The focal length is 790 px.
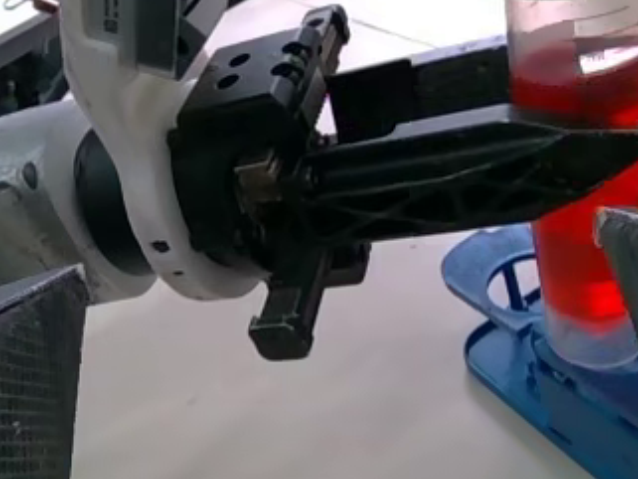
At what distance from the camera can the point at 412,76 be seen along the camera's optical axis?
0.674 ft

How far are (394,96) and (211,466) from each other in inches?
5.79

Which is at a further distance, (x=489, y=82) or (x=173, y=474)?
(x=173, y=474)

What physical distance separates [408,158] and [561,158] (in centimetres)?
3.1

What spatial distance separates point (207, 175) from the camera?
0.178 meters

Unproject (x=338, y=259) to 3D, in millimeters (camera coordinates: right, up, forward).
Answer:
(5, -5, 198)

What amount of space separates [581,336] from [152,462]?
0.159 m

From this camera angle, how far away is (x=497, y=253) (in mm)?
259

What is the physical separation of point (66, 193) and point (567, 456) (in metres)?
0.169

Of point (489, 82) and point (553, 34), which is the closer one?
point (553, 34)

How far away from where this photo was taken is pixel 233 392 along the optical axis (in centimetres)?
30.4

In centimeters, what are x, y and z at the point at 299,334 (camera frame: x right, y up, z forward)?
(-0.4, -2.0, 16.7)

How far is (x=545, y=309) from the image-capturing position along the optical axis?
0.719 feet

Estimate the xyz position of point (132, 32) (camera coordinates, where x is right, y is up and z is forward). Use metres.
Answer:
(-0.038, 0.042, 0.157)

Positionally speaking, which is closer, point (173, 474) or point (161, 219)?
point (161, 219)

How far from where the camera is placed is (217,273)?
7.62 inches

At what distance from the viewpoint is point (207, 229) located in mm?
184

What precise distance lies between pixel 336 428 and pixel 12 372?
0.681 ft

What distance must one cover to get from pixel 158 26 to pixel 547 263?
0.371 ft

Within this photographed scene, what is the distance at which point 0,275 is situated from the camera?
0.657 ft

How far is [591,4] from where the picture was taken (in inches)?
5.87

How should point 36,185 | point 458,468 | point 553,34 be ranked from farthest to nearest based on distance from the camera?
point 458,468, point 36,185, point 553,34

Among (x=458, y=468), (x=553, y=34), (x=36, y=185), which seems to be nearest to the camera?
(x=553, y=34)
